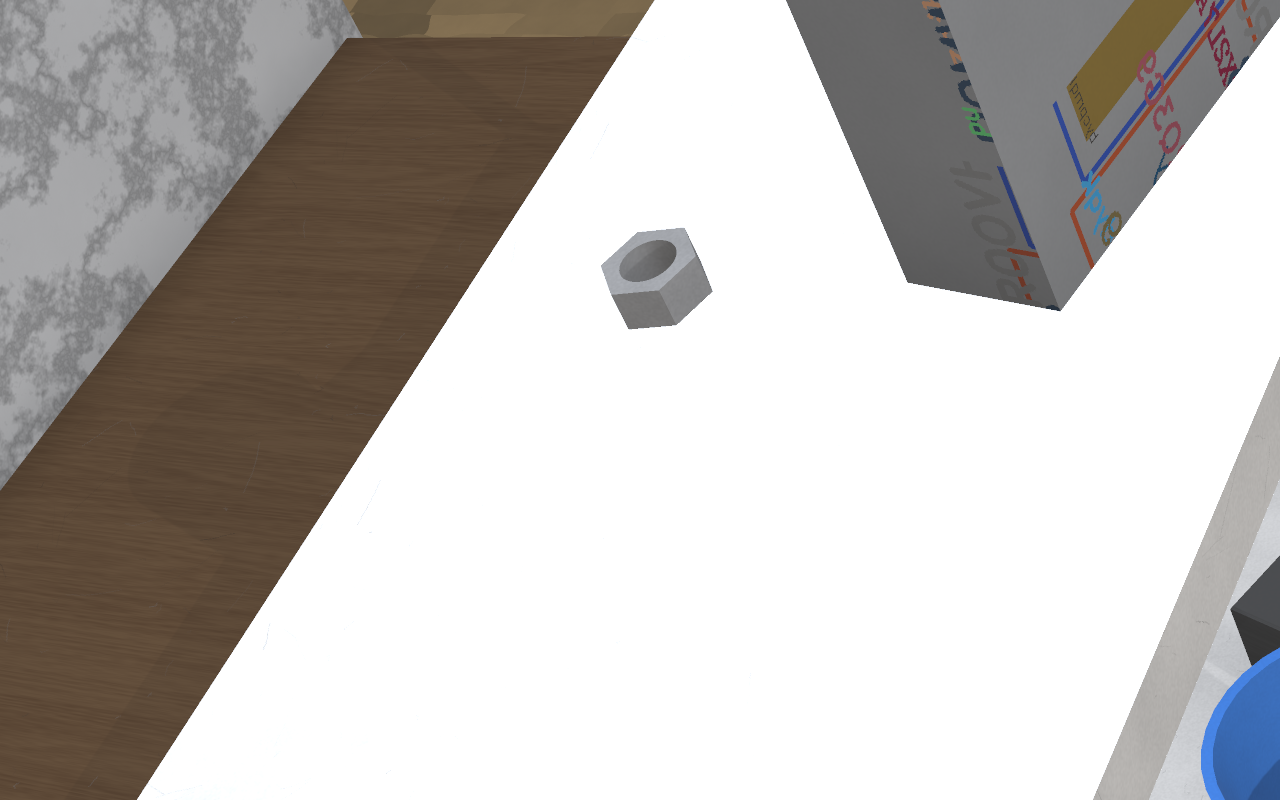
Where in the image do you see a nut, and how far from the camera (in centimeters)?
(656, 278), 63.7 centimeters

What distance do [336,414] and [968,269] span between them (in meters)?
1.073

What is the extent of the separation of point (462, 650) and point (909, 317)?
4.34 inches

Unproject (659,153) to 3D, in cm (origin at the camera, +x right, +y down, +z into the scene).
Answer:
(0.4, -5.5, 68.7)

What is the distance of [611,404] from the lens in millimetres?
629

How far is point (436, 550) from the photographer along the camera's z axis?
61.6 cm

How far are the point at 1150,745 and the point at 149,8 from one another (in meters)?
1.351

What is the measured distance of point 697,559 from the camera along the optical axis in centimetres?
58.5

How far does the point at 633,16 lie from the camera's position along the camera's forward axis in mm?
3537

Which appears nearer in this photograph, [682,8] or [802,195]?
[802,195]

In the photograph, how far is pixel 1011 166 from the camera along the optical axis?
1.888 feet

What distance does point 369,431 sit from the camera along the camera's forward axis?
1.630 meters

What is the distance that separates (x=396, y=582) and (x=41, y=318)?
116.2 centimetres

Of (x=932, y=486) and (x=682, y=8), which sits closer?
(x=932, y=486)

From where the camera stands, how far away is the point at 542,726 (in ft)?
1.863

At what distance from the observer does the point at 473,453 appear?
0.634 m

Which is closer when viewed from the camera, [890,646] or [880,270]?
[890,646]

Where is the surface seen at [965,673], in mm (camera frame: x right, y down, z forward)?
(56, 47, 537)
